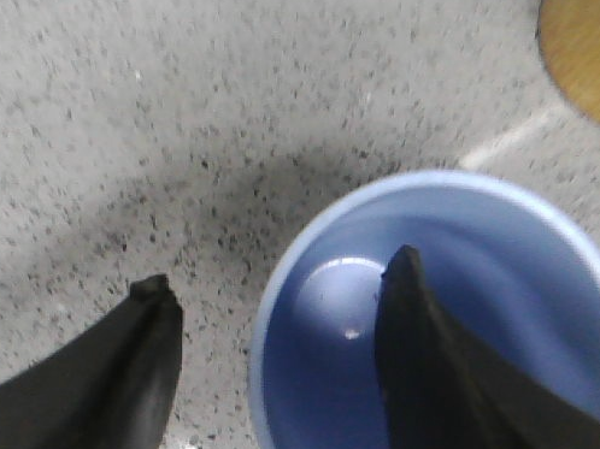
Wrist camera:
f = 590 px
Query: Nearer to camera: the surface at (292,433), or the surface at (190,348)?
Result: The surface at (292,433) is in front.
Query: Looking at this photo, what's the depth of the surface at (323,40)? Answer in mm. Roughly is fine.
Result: It's 230 mm away.
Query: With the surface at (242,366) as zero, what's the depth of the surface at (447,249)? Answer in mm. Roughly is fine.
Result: Close to -56 mm.
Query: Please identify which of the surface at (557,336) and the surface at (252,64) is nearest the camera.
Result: The closer one is the surface at (557,336).
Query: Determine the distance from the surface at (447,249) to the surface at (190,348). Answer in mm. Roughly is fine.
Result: 103 mm
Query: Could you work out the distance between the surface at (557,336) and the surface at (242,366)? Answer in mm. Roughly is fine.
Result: Roughly 115 mm.
